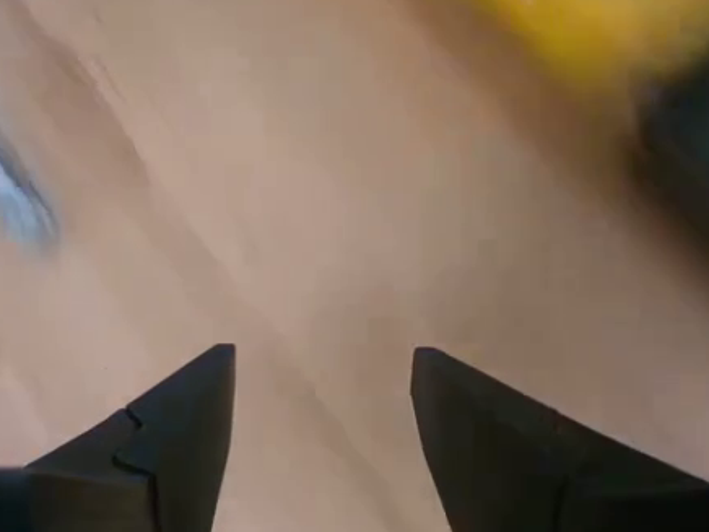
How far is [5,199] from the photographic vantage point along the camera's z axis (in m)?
0.198

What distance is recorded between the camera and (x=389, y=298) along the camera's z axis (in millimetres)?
188

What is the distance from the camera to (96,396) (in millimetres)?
190

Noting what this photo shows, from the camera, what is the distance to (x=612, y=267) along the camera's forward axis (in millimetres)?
186

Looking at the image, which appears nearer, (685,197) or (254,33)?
(685,197)

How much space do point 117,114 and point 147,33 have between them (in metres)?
0.035

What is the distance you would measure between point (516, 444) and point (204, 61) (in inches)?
7.22

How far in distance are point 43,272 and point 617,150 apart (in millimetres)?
214

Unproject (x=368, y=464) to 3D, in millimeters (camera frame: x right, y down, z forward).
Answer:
(4, 68, 183)

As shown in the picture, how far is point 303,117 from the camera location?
19.6cm

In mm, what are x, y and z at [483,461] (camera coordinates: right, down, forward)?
(18, 28, 78)

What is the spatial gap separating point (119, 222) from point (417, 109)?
0.391 ft

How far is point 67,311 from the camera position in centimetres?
19.3

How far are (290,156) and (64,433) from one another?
13.7 cm

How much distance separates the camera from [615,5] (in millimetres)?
181

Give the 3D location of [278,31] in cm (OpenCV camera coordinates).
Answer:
(-2.9, -8.9, 19.9)

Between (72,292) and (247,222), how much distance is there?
75 millimetres

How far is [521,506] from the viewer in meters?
0.068

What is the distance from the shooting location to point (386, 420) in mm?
184
